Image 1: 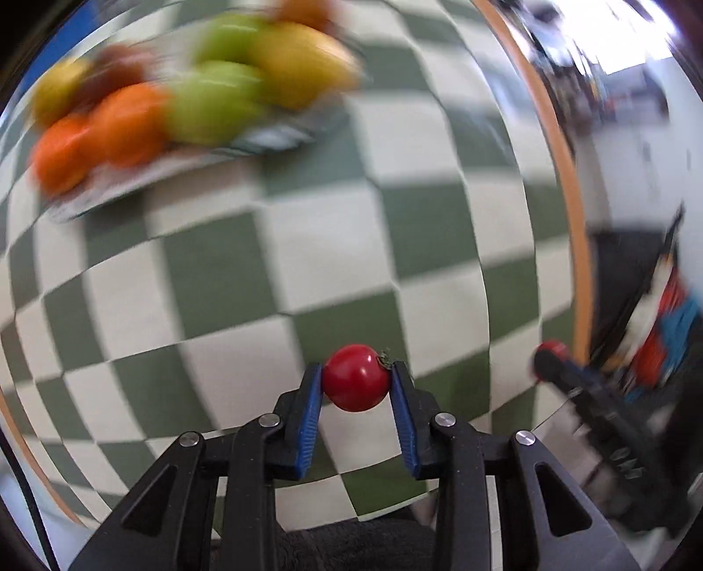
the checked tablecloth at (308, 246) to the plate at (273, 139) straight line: 8 cm
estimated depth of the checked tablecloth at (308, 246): 18 cm
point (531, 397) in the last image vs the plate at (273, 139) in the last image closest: the plate at (273, 139) in the last image
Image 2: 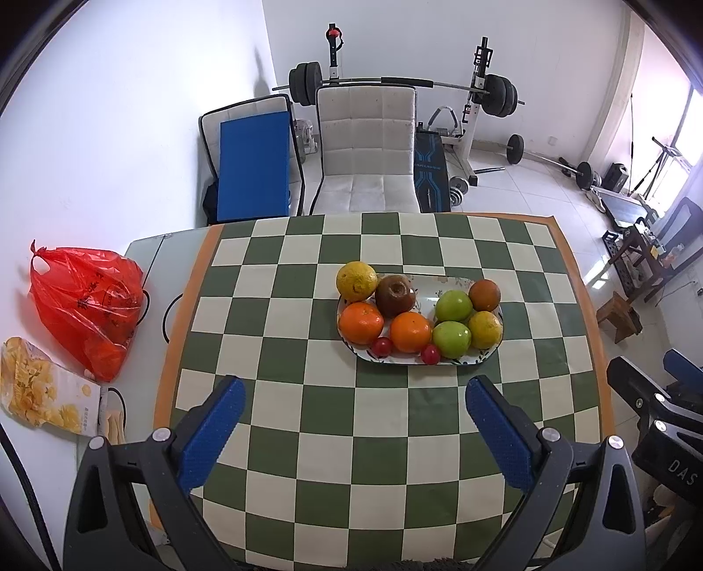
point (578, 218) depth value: 156 cm
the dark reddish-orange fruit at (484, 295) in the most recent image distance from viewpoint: 38 cm
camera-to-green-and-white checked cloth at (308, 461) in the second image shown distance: 33 cm
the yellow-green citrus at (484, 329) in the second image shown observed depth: 36 cm
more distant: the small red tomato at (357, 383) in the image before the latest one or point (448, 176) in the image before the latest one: point (448, 176) in the image before the latest one
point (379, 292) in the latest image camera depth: 40 cm
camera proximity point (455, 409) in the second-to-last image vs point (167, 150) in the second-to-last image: point (167, 150) in the second-to-last image
